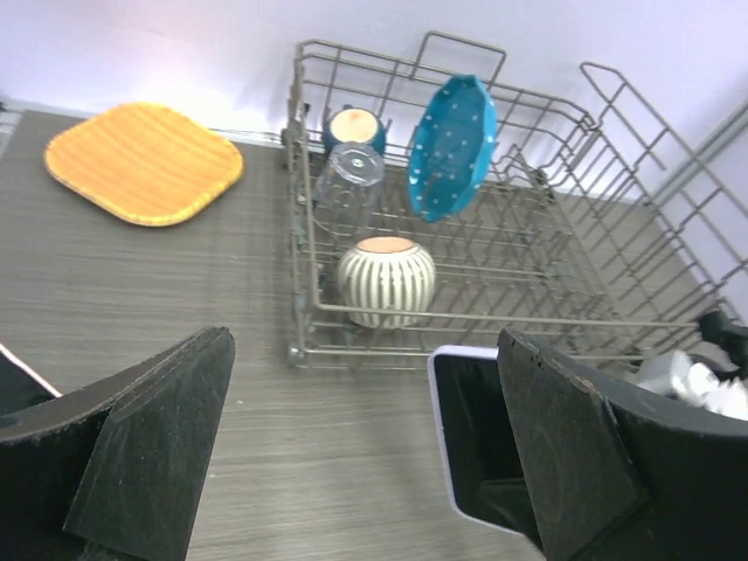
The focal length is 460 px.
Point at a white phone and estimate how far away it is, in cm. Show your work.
Location: (486, 487)
Edge pixels: (456, 347), (496, 528)
Span in the image = sqrt((496 - 456)^2 + (528 - 347)^2) = 185 px
True span: about 14.0 cm
Depth = focal length * true span / span in the image = 460 * 14.0 / 185 = 34.8 cm
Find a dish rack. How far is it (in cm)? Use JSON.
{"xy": [567, 251], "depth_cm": 76.3}
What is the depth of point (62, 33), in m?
0.578
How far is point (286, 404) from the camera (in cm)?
46.6
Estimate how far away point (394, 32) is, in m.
0.634
